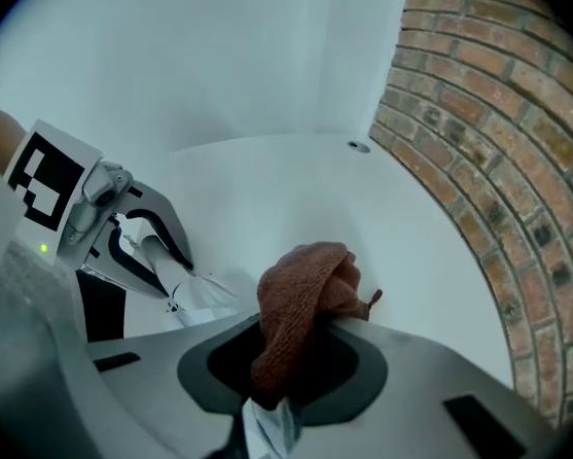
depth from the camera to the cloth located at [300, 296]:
8 cm
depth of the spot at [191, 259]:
17 cm
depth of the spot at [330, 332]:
7 cm
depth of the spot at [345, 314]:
9 cm
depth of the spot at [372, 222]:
25 cm
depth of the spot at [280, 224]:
23 cm
